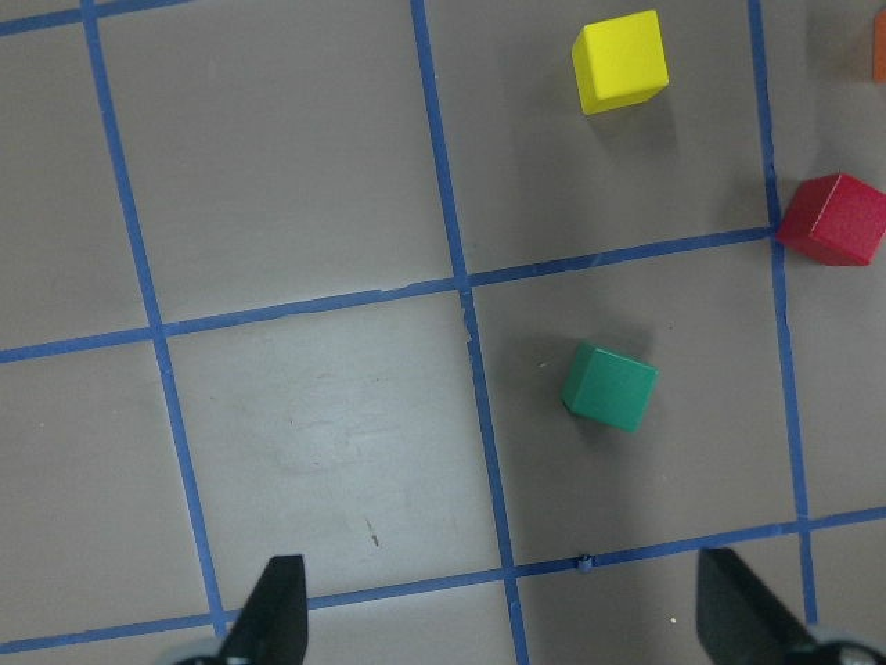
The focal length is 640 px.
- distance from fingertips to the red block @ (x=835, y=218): 40.4 cm
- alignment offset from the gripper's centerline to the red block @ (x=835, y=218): right 25.6 cm / up 10.8 cm
